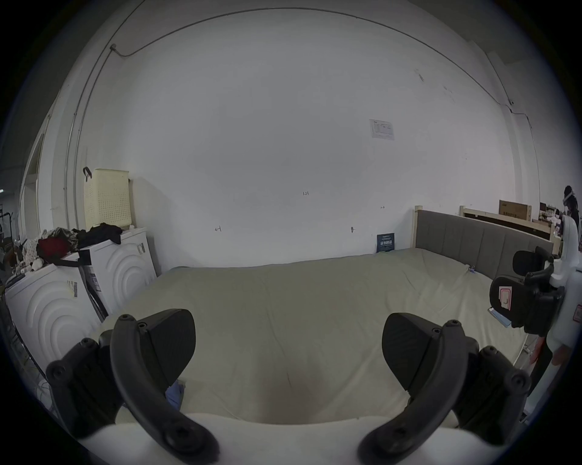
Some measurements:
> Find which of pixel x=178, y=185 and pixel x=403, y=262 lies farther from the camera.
It's pixel x=178, y=185.
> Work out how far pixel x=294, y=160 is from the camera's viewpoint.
111.6 cm.
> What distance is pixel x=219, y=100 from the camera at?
About 97.3 cm.
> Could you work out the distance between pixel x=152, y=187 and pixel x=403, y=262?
They're about 193.6 cm apart.
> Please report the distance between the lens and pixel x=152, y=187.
Around 107.0 cm.
